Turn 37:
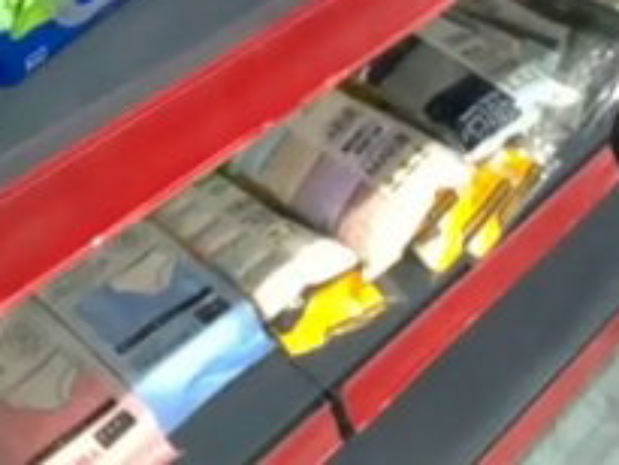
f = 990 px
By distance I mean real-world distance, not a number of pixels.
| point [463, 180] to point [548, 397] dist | 0.52 m. |
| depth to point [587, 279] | 1.40 m. |
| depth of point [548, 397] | 1.29 m. |
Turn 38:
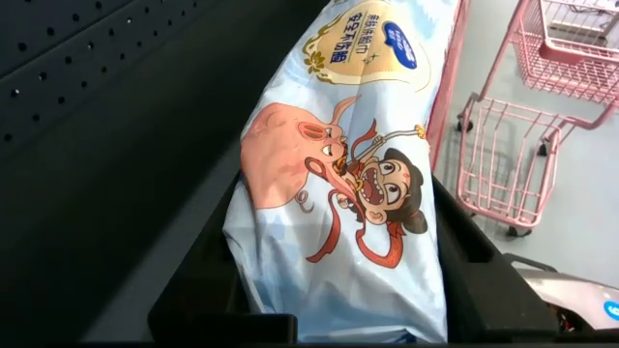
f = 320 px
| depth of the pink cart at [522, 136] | 1.67 m. |
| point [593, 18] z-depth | 2.43 m. |
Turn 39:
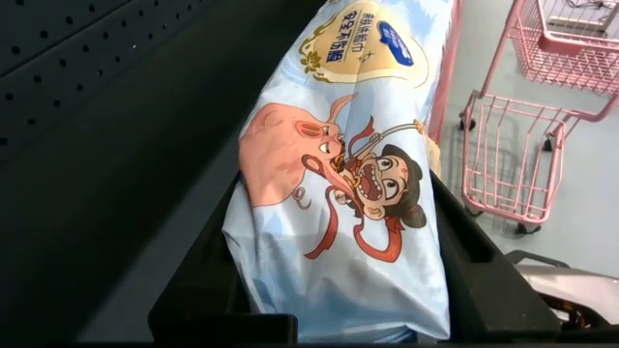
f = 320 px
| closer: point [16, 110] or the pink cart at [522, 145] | Point [16, 110]. |
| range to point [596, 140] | 1.63 m. |
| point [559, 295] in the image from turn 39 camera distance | 0.93 m. |
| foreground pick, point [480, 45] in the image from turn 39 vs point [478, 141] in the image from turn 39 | Point [478, 141] in the image from turn 39. |
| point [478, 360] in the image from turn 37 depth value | 1.30 m. |
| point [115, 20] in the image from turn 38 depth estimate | 0.30 m. |
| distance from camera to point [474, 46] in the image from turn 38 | 2.10 m. |
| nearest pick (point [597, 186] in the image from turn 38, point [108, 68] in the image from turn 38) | Point [108, 68] in the image from turn 38. |
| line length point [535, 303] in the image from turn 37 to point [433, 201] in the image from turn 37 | 0.55 m. |
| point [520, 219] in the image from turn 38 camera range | 1.34 m. |
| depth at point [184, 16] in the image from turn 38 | 0.38 m. |
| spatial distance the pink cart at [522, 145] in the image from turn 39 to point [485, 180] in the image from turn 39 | 0.41 m. |
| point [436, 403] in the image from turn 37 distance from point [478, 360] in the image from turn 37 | 0.09 m. |
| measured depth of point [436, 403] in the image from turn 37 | 1.25 m. |
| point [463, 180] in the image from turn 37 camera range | 0.86 m. |
